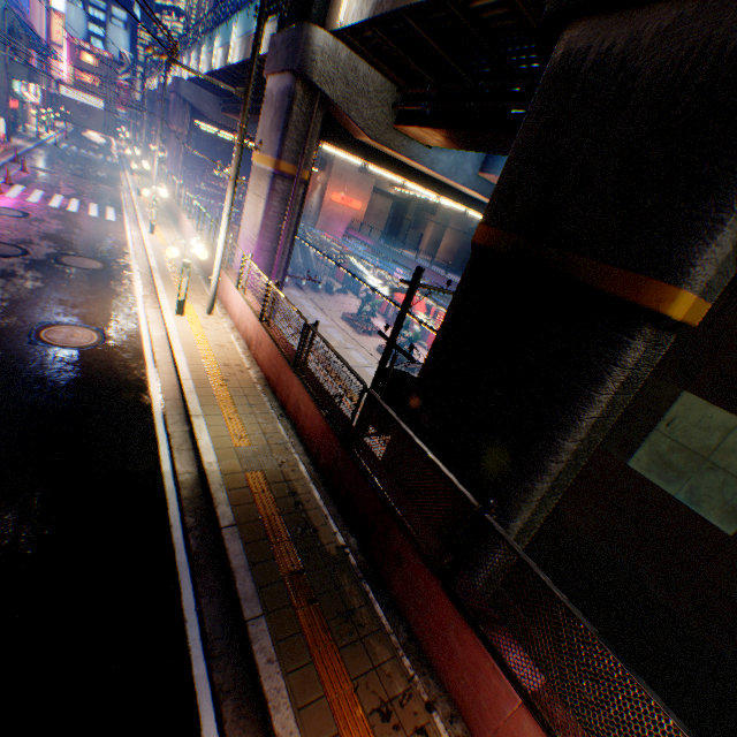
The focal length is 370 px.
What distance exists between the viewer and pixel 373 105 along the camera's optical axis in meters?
14.2

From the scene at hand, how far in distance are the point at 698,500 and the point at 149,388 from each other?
606 inches

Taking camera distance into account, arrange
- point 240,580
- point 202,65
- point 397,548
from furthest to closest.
point 202,65, point 397,548, point 240,580

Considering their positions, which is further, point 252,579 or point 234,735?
point 252,579

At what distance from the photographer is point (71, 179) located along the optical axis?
2445 centimetres

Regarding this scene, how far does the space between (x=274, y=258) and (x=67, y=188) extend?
52.5 ft

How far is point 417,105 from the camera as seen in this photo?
13312mm

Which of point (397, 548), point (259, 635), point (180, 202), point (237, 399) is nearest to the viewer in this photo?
point (259, 635)

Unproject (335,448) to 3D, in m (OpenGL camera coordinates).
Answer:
(-0.59, -1.44, -6.62)

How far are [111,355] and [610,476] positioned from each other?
15702 mm

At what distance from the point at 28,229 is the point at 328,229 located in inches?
1160

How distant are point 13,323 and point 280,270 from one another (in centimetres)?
953

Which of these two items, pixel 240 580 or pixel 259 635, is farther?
pixel 240 580

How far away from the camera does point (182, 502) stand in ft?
18.9

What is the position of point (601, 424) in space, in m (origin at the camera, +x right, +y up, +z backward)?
(3.46, -0.83, -5.47)

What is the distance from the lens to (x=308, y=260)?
4847 centimetres

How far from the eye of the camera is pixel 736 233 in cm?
407

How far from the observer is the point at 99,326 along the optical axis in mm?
9500

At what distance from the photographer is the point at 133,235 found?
17672mm

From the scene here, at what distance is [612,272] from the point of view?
4.59m

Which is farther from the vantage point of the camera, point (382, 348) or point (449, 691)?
point (382, 348)

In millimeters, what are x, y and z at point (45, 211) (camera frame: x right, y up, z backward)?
(-14422, 7018, -16453)

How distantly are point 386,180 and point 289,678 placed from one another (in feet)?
151
